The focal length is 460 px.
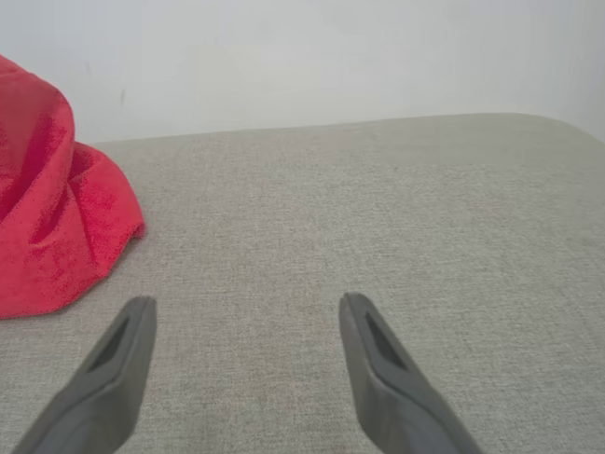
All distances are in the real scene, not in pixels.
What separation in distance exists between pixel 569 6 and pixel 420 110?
0.628ft

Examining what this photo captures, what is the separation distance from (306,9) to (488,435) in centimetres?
50.5

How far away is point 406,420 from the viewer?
0.074 meters

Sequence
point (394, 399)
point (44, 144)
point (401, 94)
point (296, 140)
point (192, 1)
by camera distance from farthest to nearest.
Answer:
point (401, 94), point (192, 1), point (296, 140), point (44, 144), point (394, 399)

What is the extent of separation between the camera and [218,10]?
1.787 feet

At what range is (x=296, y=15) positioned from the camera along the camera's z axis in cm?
55.6

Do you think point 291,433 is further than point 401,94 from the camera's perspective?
No

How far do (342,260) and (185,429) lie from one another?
126mm

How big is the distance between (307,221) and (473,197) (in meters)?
0.115

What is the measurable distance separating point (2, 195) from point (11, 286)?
4.7 cm

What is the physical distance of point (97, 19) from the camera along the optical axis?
20.93 inches

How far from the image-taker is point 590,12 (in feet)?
1.915

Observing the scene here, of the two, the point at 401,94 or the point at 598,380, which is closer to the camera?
the point at 598,380

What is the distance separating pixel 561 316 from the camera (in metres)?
0.226

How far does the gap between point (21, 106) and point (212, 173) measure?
0.146 meters

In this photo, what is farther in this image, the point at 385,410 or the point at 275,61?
the point at 275,61

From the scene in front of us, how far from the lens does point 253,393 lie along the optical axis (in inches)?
7.25

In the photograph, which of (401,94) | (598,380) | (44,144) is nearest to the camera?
(598,380)

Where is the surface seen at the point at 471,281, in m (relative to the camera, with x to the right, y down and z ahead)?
(0.089, 0.029, 0.245)

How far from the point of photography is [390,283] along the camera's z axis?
0.241 meters

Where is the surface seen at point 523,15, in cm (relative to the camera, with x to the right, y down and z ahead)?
(25.3, -24.1, 58.0)

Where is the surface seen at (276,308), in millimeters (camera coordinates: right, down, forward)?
(-13, 40, 225)

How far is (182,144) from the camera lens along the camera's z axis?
41.6 centimetres
